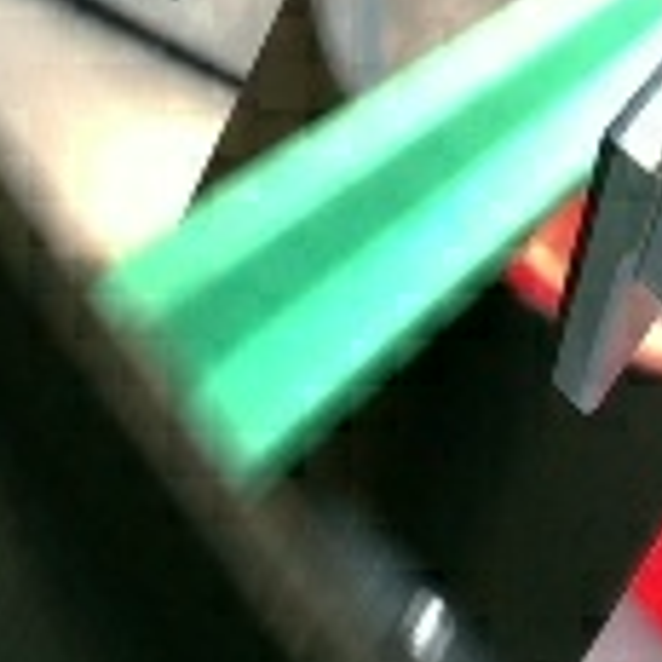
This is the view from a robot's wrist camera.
| the spot at 590,129 vs the spot at 146,221 nearer camera | the spot at 590,129 |
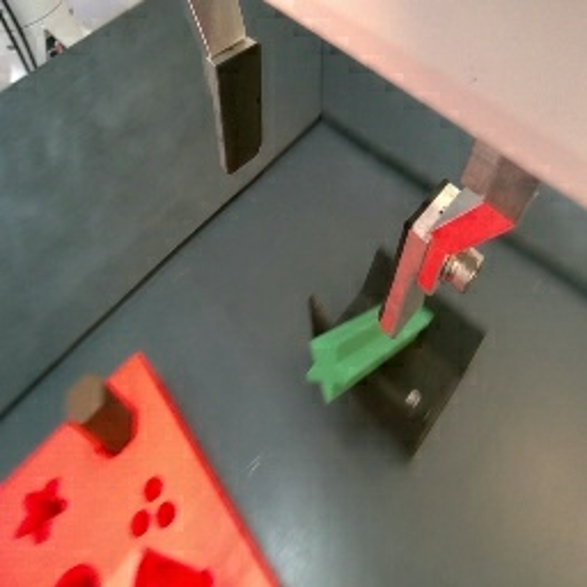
| the spot at 193,517 vs the spot at 122,274 nearer camera | the spot at 193,517 |
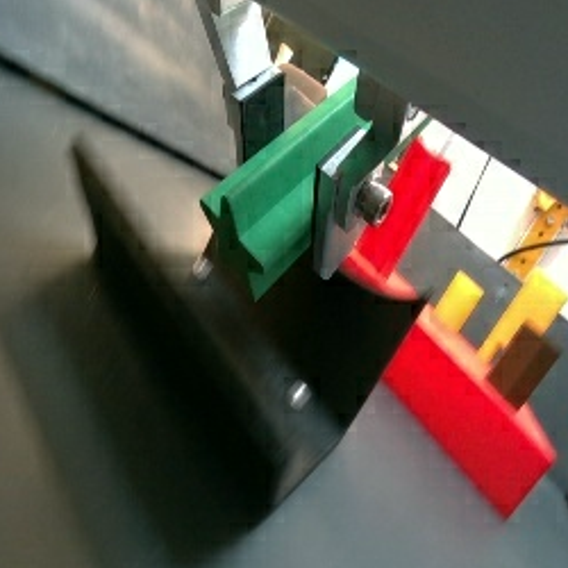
| the spot at 305,548 vs the spot at 505,430 nearer camera | the spot at 305,548 |
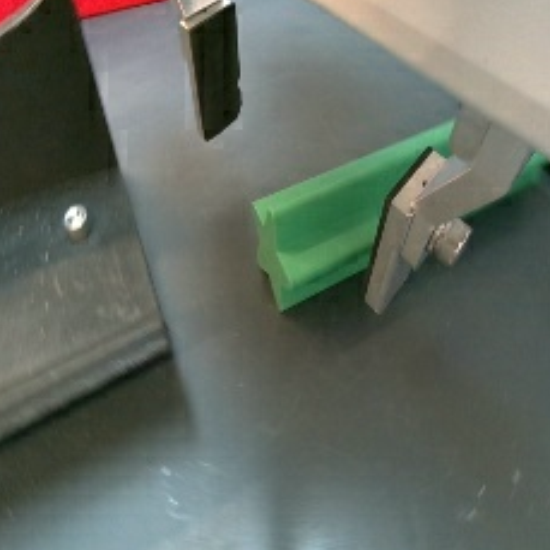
| the spot at 6,6 vs the spot at 54,330 nearer camera | the spot at 54,330 |
